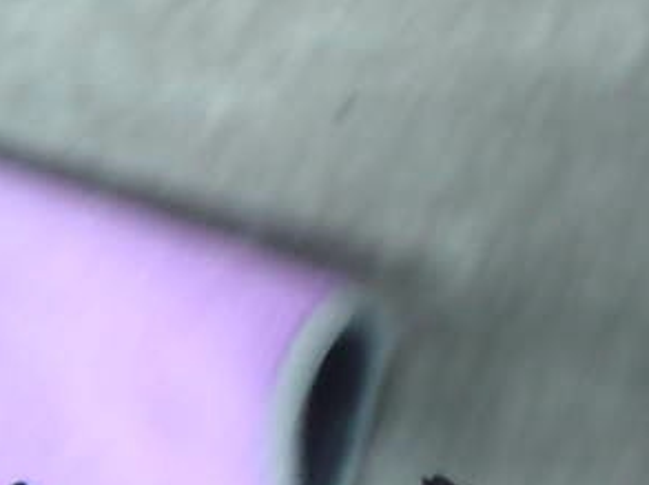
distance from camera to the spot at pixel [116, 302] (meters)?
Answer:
0.196 m
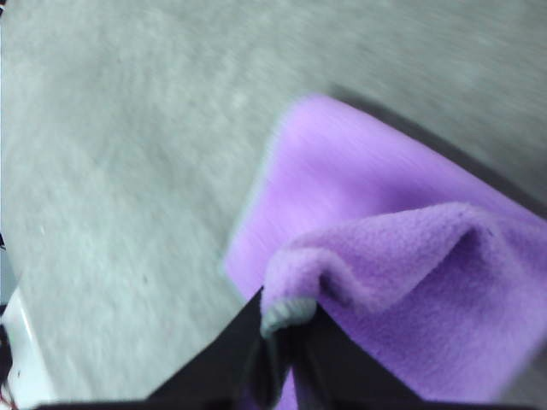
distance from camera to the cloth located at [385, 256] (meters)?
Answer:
0.114 m
